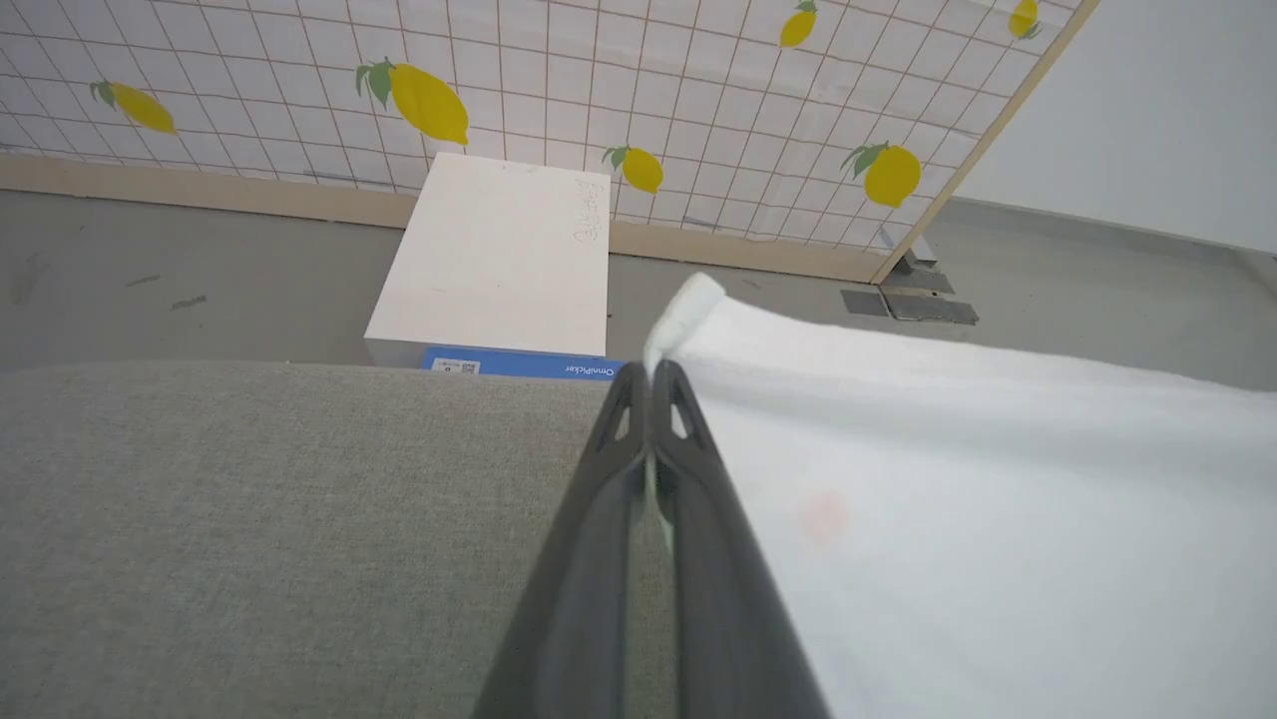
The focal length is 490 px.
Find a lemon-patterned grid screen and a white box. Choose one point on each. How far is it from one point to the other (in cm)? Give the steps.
Lemon-patterned grid screen: pixel (599, 80), depth: about 55.4 cm
White box: pixel (498, 260), depth: about 53.7 cm
Difference in the image plane: about 23.4 cm
Depth difference = 55.4 - 53.7 = 1.7 cm
Distance = sqrt(difference in the image plane^2 + depth difference^2) = sqrt(23.4^2 + 1.7^2) = 23.5 cm
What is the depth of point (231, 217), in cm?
69.1
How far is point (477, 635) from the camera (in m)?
0.145
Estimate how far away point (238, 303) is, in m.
0.615
